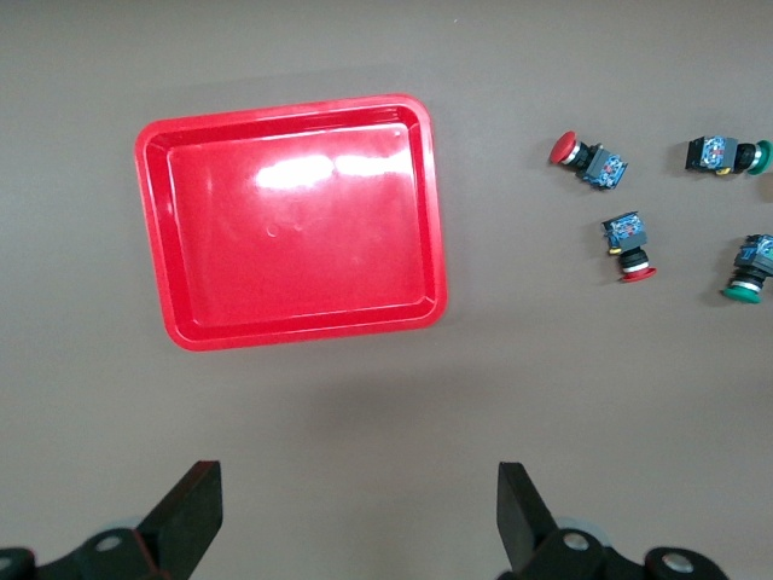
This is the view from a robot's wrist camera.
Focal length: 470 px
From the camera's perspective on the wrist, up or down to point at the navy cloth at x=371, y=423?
not in this picture
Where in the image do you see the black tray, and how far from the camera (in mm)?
black tray not visible
